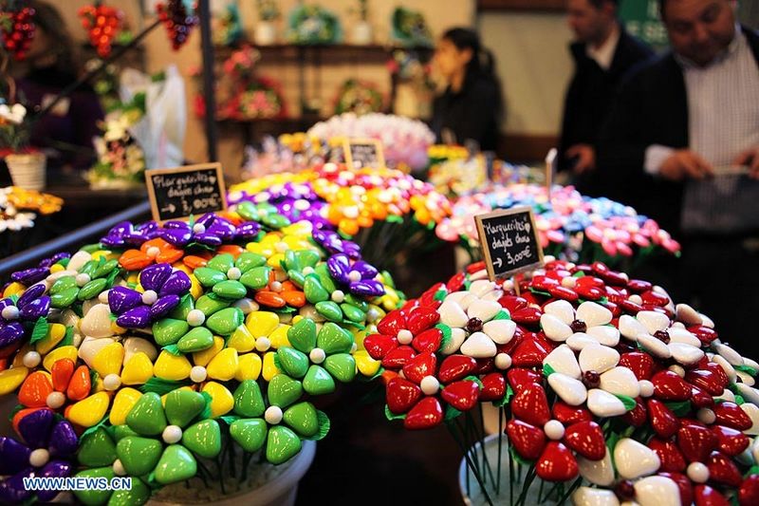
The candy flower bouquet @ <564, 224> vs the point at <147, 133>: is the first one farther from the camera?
No
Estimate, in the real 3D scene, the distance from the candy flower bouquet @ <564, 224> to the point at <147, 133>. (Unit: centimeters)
106.2 cm
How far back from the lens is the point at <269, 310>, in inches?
43.2 in
